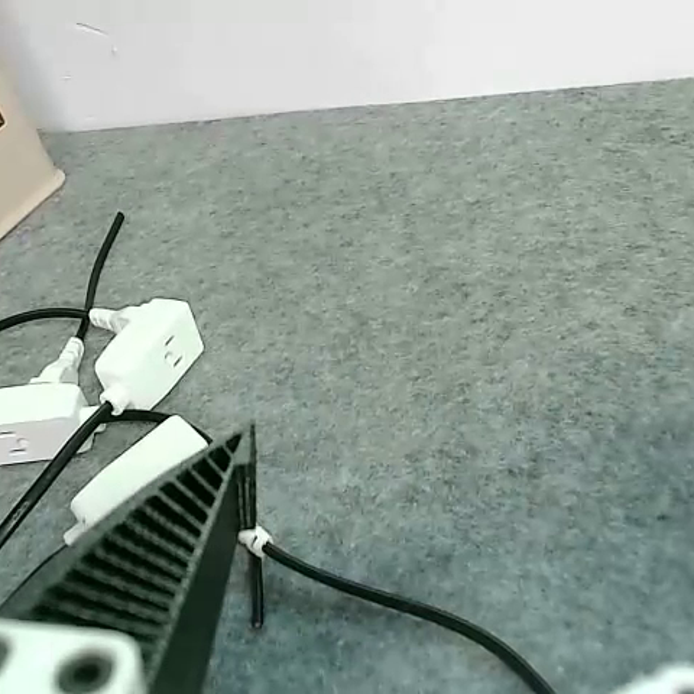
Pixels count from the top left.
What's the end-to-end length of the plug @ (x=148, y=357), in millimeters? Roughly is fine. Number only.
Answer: 54
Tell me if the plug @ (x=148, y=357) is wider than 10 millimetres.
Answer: Yes
